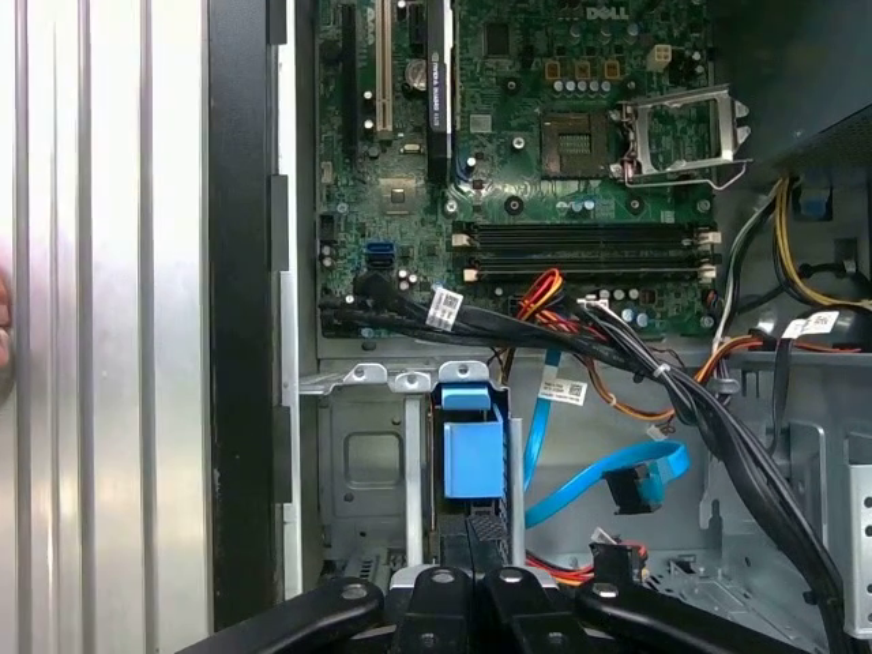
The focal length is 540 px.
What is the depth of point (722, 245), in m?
0.343
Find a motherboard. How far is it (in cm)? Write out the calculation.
Location: (483, 166)
Endpoints: (319, 168), (696, 168)
Size in the image = 696 − 319 = 377 px
Real size ≈ 22.5 cm
Depth = focal length × real size ÷ size in the image = 540 × 22.5 ÷ 377 = 32.2 cm
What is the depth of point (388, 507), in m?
0.342
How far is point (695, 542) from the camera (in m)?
0.350
